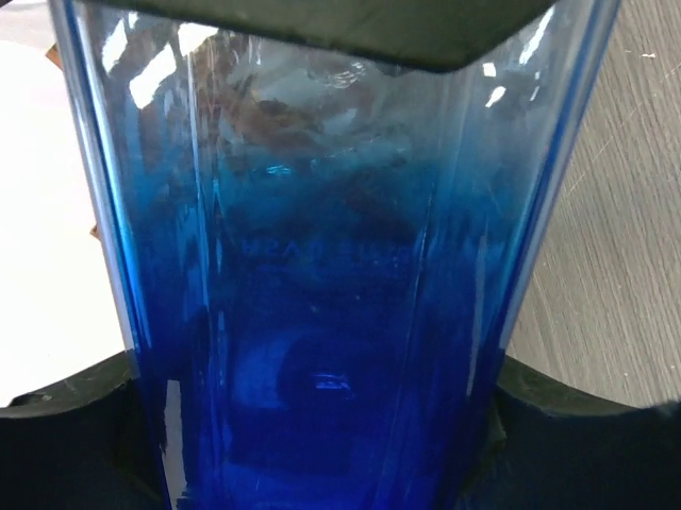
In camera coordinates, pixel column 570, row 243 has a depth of 36 centimetres.
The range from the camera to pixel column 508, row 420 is 7 centimetres.
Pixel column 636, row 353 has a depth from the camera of 35 centimetres.
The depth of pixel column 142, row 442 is 9 centimetres.
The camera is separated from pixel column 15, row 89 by 58 centimetres.
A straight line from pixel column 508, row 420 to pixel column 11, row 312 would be 64 centimetres long.
